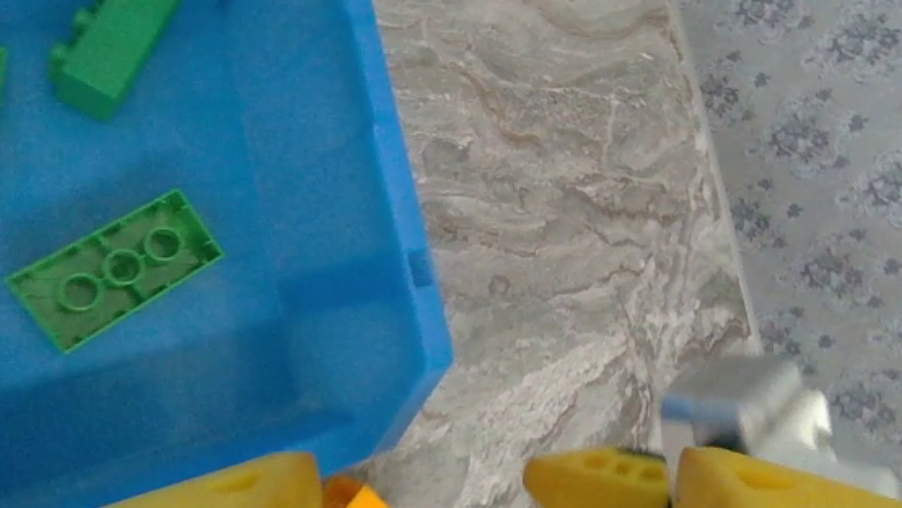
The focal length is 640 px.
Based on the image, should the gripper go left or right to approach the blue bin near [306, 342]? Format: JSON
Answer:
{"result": "left"}
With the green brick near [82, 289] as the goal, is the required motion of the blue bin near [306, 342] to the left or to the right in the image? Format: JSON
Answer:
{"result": "left"}
